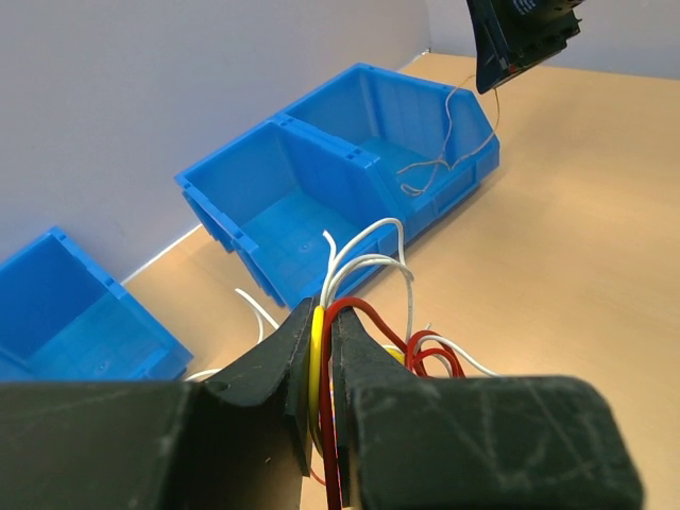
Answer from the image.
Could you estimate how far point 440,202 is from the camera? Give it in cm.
45.7 centimeters

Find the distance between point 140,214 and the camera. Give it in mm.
556 millimeters

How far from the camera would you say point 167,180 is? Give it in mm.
563 millimeters

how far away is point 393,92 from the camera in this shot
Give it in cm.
54.9 centimeters

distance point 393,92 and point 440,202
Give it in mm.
187 millimeters

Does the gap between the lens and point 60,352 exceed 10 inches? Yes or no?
yes

